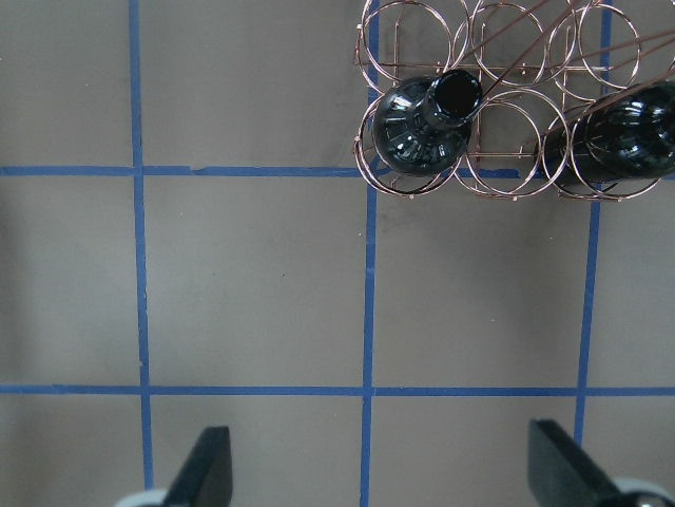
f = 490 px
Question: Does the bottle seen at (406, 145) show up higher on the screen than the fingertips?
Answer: Yes.

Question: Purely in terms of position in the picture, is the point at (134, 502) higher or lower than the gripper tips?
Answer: Lower.

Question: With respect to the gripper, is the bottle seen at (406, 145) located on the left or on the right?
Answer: Right.

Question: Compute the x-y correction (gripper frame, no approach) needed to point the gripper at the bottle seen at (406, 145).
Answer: 3.4 centimetres to the right; 11.7 centimetres up.

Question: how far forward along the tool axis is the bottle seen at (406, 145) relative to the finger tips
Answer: Around 19.3 centimetres.

